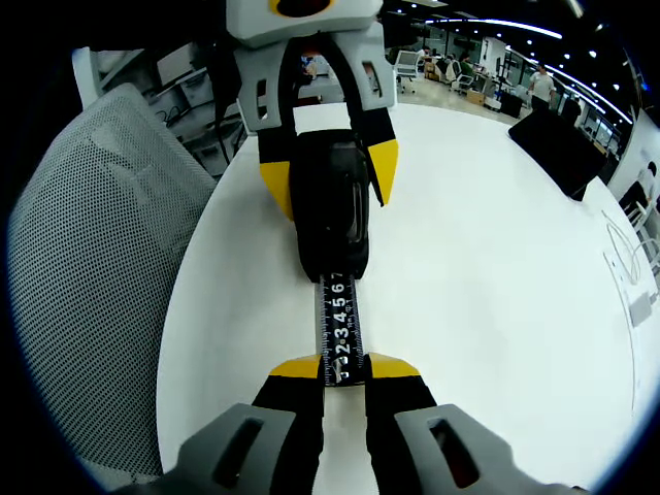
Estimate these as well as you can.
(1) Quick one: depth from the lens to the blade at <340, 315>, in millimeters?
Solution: 128
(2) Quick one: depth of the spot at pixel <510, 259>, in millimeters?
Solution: 159
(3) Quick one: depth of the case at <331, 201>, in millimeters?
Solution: 113
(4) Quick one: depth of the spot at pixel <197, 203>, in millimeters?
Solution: 229
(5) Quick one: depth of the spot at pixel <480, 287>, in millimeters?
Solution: 146
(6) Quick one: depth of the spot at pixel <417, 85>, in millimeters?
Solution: 3286
